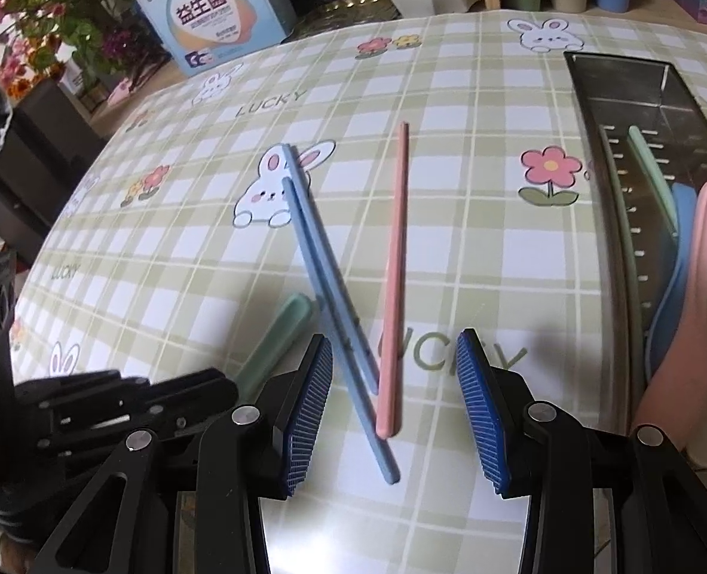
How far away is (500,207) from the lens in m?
0.21

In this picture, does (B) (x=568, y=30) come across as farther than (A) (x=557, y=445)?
Yes

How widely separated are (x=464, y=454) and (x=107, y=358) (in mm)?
288

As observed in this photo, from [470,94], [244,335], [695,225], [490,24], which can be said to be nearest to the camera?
[695,225]

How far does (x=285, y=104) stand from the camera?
35.6cm

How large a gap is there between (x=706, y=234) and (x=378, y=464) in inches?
8.01

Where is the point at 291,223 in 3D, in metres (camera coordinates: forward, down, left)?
(0.259, -0.045, 0.044)

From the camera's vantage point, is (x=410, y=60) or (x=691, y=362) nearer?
(x=691, y=362)

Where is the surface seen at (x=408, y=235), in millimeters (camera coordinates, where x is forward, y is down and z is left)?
(219, -31, -33)

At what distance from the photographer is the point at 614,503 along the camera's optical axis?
5.3 cm

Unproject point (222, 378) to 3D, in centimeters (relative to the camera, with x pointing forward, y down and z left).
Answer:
(18.9, 5.0, 7.2)

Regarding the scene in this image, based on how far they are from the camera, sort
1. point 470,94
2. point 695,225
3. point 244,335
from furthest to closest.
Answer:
point 470,94, point 244,335, point 695,225

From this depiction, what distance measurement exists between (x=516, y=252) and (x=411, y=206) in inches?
2.91

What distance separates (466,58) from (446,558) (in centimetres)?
39.1

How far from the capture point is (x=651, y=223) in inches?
6.43

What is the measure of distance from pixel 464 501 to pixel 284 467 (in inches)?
4.45

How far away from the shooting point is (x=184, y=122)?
0.44 metres

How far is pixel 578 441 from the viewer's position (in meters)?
0.06

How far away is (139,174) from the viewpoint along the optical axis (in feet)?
1.35

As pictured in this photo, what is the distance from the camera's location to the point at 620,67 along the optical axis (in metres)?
0.19

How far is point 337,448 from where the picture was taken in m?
0.17

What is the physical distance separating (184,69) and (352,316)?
0.74 m
